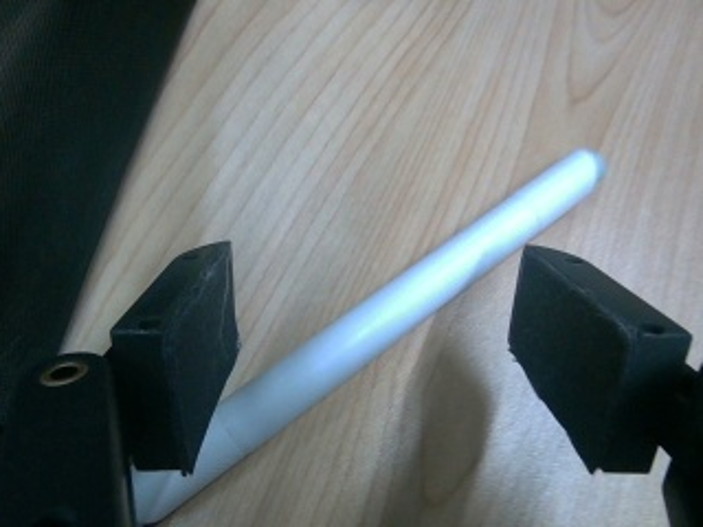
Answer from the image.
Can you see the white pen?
yes
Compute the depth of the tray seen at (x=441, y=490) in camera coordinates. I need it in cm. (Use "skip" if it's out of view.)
skip
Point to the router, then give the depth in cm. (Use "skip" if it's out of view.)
skip
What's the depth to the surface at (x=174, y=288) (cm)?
about 7.7 cm
